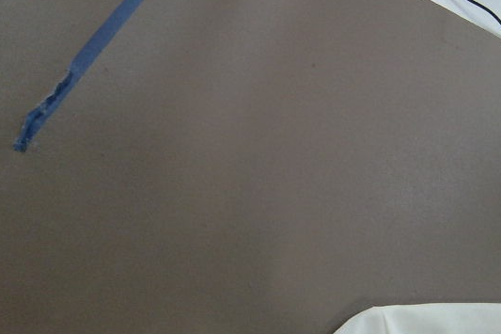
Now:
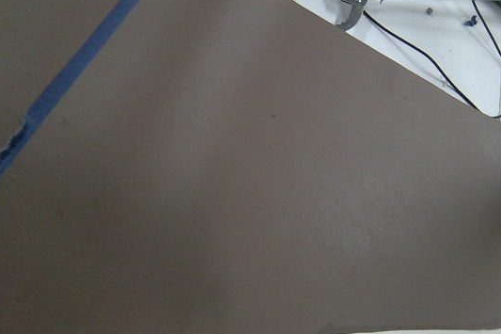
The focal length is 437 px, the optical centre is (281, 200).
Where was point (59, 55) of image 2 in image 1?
[102, 8]
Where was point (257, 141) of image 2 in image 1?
[295, 90]
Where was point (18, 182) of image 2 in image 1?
[62, 125]
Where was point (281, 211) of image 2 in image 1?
[318, 160]
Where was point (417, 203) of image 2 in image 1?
[468, 156]
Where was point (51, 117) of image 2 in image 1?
[94, 66]
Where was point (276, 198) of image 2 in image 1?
[314, 148]
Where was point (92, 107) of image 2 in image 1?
[132, 57]
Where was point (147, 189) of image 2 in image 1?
[183, 135]
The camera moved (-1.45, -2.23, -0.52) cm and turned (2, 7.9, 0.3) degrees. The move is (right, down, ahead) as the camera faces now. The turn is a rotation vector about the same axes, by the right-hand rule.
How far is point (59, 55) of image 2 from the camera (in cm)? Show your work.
In image 1: (102, 8)
Lens distortion: small
Without the rotation = (102, 8) rotated by (-2, -7.9, -0.3) degrees = (29, 14)
Shift in y = 14 - 55 = -41 px
Pixels from centre = 14 - 200 = -186 px
Depth = (focal length * move down - pixels from centre * move ahead) / shift = (437 * (-2.23) - (-186) * (-0.52)) / (-41) = (-974.51 - 96.72) / (-41) = -1071.23 / (-41) = 26.1 cm
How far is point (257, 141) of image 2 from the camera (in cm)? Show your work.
In image 1: (295, 90)
Lens distortion: small
Without the rotation = (295, 90) rotated by (-2, -7.9, -0.3) degrees = (234, 106)
Shift in y = 106 - 141 = -35 px
Pixels from centre = 106 - 200 = -94 px
Depth = (focal length * move down - pixels from centre * move ahead) / shift = (437 * (-2.23) - (-94) * (-0.52)) / (-35) = (-974.51 - 48.88) / (-35) = -1023.39 / (-35) = 29.2 cm
